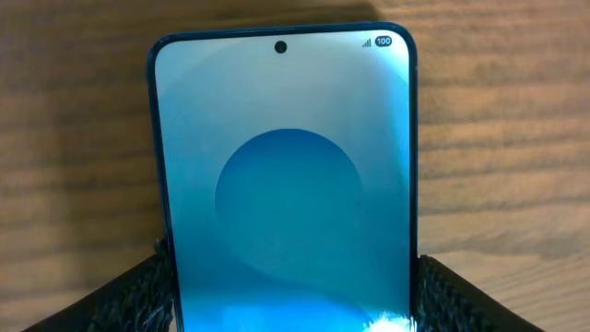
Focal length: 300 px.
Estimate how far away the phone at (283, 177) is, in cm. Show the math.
Actual size ~ 7.7 cm
Edges: (159, 177), (416, 177)
Apparent size = 416 - 159 = 257 px
Distance from the camera = focal length * actual size / apparent size = 300 * 7.7 / 257 = 9.0 cm
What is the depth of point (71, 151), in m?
0.090
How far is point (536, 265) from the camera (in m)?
0.122
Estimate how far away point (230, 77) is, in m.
0.085
